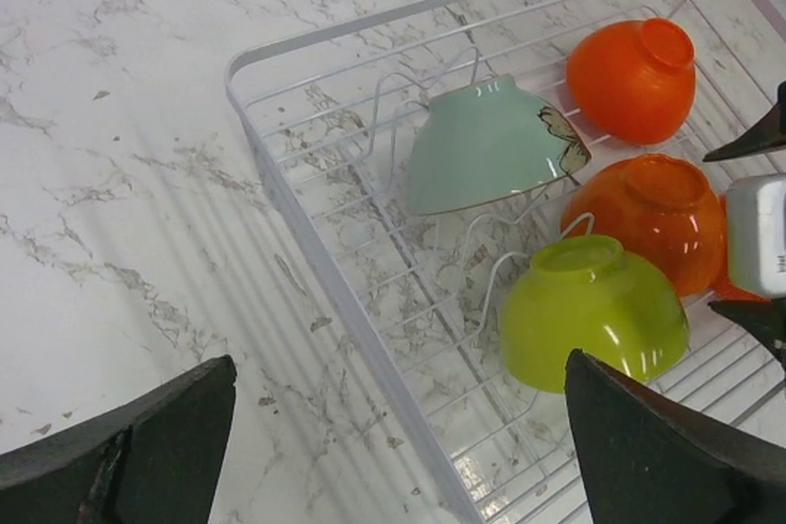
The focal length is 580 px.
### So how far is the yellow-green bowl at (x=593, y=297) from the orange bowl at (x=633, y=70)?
23.3 cm.

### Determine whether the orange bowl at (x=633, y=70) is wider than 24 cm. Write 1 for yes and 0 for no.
0

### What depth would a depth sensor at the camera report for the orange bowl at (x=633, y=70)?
44.2 cm.

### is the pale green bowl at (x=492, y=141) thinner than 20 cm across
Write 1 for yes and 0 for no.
1

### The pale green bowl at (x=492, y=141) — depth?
32.1 cm.

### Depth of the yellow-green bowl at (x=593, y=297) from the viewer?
30.9 cm.

